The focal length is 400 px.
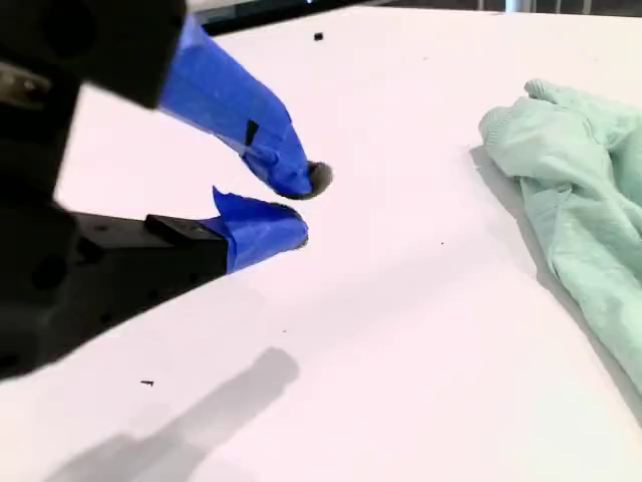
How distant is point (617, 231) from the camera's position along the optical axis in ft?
0.350

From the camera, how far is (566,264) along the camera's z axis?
0.105 m

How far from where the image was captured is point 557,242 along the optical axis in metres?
0.110

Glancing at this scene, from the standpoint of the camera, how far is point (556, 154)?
5.18 inches

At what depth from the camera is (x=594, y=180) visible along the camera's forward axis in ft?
0.388
